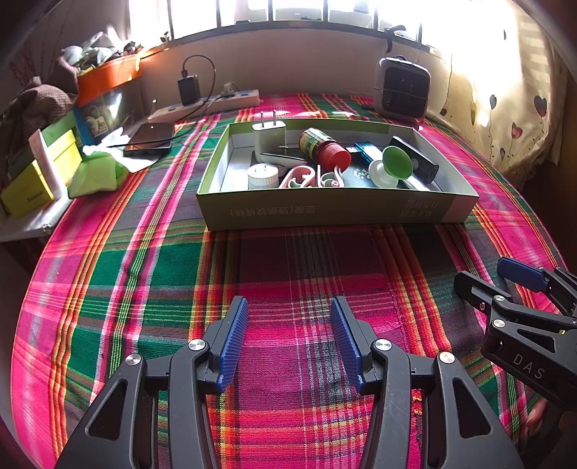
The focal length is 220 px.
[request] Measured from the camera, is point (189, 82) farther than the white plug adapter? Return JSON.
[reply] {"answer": true}
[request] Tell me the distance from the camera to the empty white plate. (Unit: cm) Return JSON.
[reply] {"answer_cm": null}
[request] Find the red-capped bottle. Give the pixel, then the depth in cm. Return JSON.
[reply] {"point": [324, 149], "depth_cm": 19.4}
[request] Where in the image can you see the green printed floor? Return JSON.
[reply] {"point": null}
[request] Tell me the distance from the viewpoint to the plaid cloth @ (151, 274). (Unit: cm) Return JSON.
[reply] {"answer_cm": 14.1}
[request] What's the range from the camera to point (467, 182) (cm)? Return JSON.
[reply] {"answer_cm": 15.8}
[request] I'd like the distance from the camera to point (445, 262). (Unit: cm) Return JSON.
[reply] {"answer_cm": 14.4}
